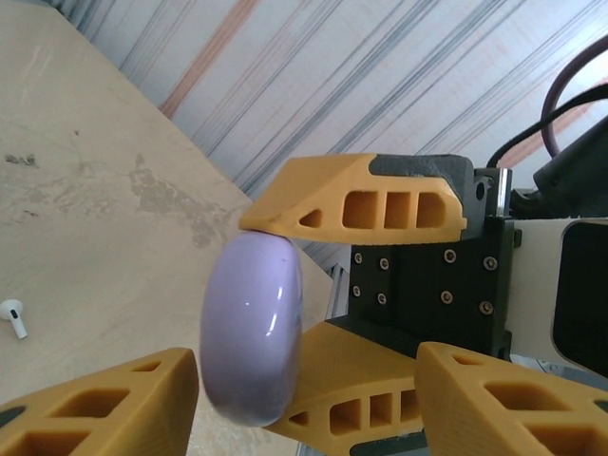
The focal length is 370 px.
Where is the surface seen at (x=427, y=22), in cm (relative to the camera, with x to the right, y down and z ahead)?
(21.1, -34.4, 61.8)

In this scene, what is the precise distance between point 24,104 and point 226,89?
351mm

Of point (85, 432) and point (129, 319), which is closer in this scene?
point (85, 432)

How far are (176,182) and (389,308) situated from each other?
1.604 feet

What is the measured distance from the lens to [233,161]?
0.771 meters

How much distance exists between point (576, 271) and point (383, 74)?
0.622 metres

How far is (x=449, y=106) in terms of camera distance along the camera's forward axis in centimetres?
66.1

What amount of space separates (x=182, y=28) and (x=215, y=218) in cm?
38.0

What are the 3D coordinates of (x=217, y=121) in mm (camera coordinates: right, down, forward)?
(-168, -214, 745)

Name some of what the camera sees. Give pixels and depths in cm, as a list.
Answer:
- purple charging case (252, 328): 7.8 cm

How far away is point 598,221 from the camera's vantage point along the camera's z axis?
108mm

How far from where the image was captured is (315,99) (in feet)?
2.285

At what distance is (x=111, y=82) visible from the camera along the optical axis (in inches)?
24.66

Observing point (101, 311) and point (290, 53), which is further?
point (290, 53)

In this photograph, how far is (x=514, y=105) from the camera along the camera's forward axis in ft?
2.105

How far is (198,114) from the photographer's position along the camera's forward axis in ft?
2.450

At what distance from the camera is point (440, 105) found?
26.11 inches

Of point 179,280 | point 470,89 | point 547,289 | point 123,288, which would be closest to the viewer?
point 547,289
